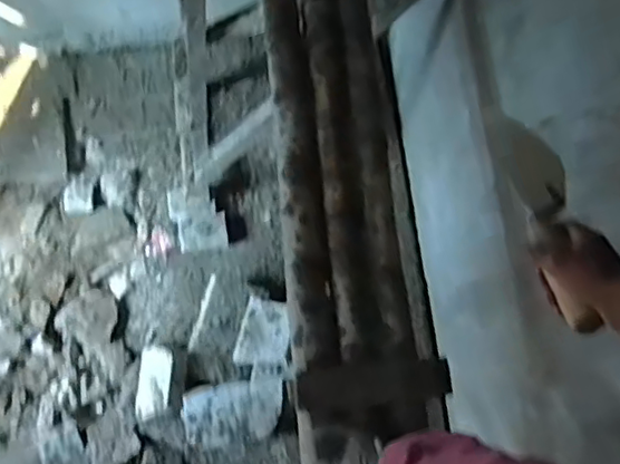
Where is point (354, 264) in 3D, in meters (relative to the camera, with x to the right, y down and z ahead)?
(0.097, 0.073, 1.485)

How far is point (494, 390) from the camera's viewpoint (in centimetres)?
203.0

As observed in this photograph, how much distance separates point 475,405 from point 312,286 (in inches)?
40.36

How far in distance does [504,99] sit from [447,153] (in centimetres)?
65.3

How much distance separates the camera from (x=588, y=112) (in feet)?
4.16

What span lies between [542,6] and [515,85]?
212mm

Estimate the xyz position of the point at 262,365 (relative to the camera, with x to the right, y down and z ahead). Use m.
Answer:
(-0.189, 0.532, 2.686)

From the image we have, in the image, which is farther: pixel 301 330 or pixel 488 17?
pixel 488 17

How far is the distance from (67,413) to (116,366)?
0.26 meters

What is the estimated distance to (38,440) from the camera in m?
2.66

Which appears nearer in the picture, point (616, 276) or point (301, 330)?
point (616, 276)

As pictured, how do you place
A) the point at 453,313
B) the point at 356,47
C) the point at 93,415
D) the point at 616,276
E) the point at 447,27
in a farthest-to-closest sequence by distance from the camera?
the point at 93,415 > the point at 453,313 > the point at 447,27 > the point at 356,47 > the point at 616,276

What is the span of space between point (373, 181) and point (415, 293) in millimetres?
1482

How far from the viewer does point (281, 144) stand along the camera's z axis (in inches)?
62.53

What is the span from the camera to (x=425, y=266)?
288.7 centimetres

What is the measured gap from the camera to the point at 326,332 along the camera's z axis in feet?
4.69

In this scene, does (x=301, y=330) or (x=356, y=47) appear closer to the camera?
(x=301, y=330)

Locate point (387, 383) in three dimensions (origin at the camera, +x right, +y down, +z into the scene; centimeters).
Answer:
(16.1, 31.4, 140.4)

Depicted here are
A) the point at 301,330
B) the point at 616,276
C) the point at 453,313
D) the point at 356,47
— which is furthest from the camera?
the point at 453,313

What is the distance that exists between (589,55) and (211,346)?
1.89 m

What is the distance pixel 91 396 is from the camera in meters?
2.77

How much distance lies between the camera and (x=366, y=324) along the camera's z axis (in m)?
1.45

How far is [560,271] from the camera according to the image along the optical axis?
24.40 inches
